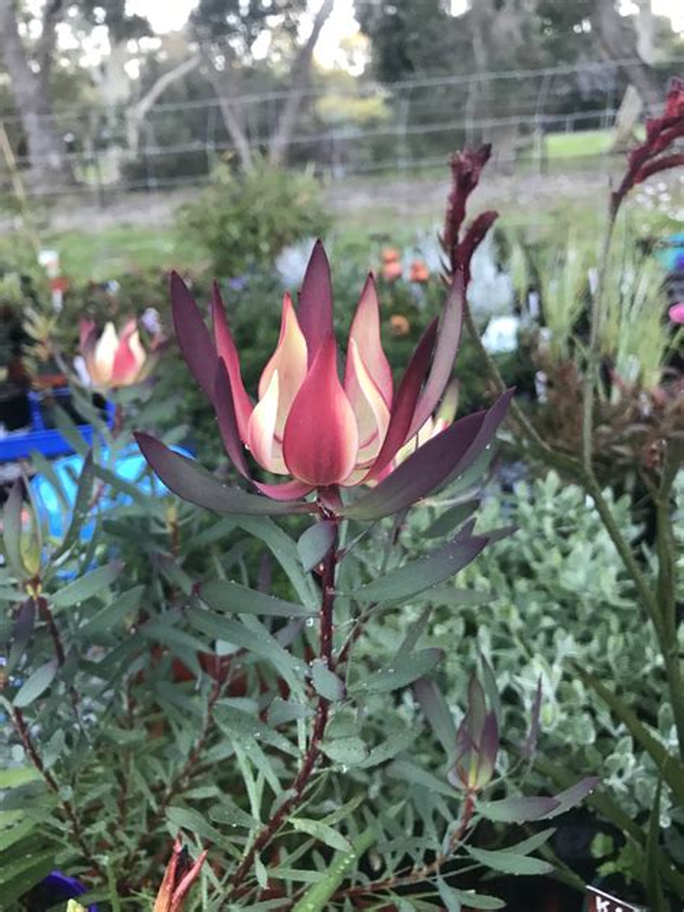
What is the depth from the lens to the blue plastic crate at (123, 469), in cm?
111.9
